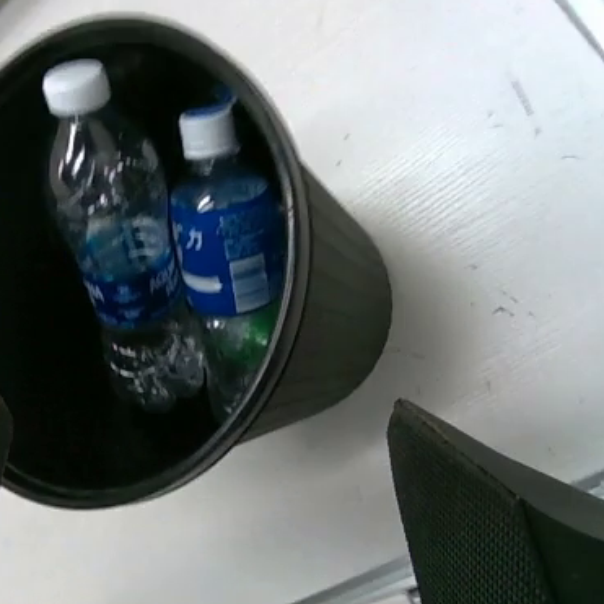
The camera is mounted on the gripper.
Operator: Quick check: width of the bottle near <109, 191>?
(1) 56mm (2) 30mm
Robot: (1)
